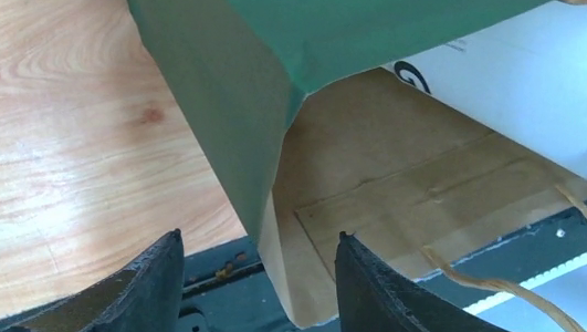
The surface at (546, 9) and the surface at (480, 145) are 0.101m apart.
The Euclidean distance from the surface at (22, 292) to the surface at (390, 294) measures 0.339m.
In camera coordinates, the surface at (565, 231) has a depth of 0.527m.
